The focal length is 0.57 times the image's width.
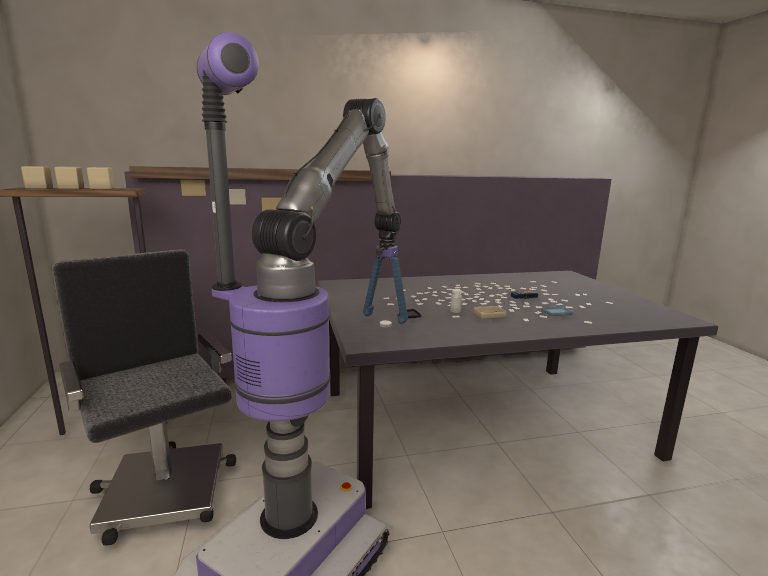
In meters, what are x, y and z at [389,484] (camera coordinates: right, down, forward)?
(0.025, 0.908, 2.073)

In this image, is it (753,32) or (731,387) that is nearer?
(731,387)

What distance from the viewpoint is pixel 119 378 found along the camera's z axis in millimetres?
1851

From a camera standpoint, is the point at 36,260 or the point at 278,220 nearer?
the point at 278,220

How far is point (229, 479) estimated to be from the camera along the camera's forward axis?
6.830 feet

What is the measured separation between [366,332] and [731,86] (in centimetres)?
390.7

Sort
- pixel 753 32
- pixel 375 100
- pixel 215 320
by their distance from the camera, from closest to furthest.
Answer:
pixel 375 100
pixel 215 320
pixel 753 32

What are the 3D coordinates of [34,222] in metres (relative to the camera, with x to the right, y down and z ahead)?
(-2.239, -0.420, 2.875)

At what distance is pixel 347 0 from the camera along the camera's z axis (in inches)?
119.75

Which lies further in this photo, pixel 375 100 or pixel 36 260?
pixel 36 260

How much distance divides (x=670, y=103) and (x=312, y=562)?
4.338m

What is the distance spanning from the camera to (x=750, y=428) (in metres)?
2.586

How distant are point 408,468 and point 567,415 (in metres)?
1.100

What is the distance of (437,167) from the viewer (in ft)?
11.479

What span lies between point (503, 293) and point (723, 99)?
118.06 inches

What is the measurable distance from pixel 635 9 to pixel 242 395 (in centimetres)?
401.1

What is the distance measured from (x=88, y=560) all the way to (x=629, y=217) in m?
4.384

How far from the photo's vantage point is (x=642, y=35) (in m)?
3.601

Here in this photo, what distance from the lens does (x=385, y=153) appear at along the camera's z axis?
1.674 meters

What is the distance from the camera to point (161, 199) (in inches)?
100.76

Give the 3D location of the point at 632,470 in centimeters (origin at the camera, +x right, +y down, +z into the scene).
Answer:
(122.2, 89.7, 220.6)

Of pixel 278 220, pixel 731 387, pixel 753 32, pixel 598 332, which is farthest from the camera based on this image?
pixel 753 32

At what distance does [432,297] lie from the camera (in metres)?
2.402
